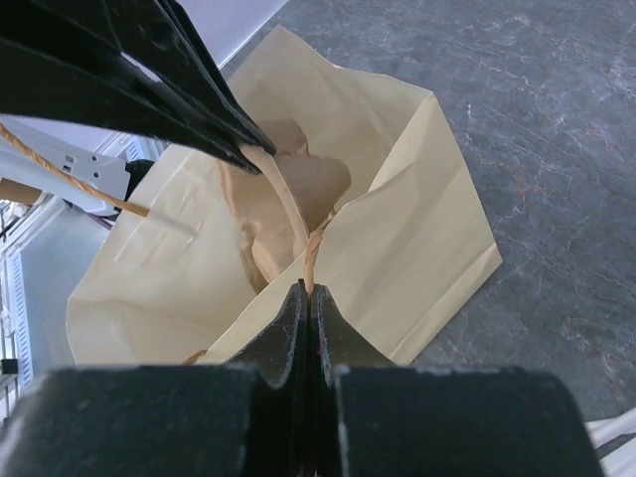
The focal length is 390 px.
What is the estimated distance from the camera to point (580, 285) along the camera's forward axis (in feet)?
1.132

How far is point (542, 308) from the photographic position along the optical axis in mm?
354

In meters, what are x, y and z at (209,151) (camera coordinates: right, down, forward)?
(-0.045, -0.037, 0.162)

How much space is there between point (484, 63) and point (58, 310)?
79.0cm

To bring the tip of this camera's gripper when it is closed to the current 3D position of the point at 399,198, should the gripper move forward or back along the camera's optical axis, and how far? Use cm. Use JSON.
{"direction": "forward", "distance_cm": 3.2}

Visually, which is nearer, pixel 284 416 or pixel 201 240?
pixel 284 416

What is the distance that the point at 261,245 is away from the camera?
0.789 feet

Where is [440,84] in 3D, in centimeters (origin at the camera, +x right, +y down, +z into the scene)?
(14.8, -18.4, 46.0)

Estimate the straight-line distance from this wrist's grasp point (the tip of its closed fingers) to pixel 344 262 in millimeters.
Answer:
42

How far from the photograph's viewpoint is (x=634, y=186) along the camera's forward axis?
1.133ft

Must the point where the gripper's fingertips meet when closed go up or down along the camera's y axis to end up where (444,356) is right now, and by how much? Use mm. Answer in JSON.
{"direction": "down", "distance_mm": 95}

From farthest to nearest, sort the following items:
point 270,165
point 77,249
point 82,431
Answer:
point 77,249
point 270,165
point 82,431

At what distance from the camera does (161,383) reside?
0.110 feet

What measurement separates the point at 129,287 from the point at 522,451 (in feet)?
1.006

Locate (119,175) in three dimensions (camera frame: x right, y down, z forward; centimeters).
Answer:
(-22.6, -7.4, 44.5)

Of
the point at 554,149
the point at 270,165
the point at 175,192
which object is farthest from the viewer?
the point at 554,149

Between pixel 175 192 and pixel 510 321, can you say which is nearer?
pixel 175 192

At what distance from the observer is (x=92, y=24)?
0.342 ft

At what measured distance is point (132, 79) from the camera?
0.422 ft

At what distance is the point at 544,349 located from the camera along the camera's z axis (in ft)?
1.134

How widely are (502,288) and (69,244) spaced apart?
29.65 inches

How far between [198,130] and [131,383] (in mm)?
135

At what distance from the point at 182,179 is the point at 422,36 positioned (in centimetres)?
38.3

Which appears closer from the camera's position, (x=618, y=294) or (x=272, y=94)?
(x=272, y=94)

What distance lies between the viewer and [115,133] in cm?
76.0

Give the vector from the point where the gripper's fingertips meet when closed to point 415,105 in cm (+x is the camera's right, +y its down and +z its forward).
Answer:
(4.7, -8.1, 2.6)

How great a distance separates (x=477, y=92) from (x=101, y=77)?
42.0cm
